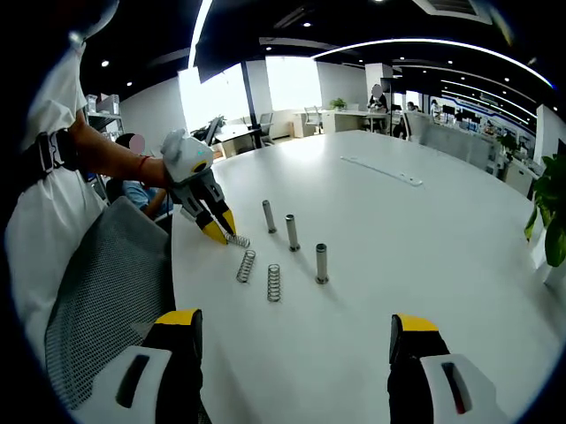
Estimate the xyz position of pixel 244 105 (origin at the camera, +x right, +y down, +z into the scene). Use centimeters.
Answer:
(-105.3, -275.4, 354.6)

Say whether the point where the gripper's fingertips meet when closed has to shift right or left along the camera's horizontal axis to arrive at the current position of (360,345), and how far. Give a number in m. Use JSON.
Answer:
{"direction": "right", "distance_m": 0.067}

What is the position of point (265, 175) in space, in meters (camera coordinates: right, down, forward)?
(-0.075, -0.154, 0.548)

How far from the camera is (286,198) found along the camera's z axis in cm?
41.5

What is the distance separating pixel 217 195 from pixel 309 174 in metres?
0.29

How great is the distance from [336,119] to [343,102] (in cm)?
96.5

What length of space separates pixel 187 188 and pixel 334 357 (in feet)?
1.01

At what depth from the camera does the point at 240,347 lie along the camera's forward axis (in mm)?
166

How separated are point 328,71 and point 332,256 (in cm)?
583.3

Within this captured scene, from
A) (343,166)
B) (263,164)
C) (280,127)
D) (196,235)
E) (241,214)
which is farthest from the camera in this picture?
(280,127)

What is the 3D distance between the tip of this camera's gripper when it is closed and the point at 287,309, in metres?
0.08

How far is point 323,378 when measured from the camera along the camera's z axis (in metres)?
0.13

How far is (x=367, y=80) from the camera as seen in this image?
4294mm

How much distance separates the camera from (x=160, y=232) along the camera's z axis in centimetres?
34.1

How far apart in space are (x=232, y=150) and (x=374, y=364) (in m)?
3.06

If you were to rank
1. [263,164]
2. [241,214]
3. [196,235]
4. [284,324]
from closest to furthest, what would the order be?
[284,324]
[196,235]
[241,214]
[263,164]

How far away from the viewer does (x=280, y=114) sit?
4.17m

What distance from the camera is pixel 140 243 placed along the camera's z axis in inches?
10.45

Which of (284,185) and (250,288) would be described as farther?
(284,185)

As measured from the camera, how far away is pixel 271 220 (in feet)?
1.01

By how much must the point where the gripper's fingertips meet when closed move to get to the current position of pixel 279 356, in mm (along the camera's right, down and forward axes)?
(-15, 70, 31)

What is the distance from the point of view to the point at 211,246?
0.31 meters

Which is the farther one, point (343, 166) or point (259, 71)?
point (259, 71)

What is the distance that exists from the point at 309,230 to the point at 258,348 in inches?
8.04

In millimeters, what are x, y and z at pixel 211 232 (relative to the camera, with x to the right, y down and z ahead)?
(-128, 11, 287)

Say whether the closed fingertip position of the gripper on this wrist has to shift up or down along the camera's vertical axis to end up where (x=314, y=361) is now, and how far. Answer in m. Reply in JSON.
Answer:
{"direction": "down", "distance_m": 0.071}
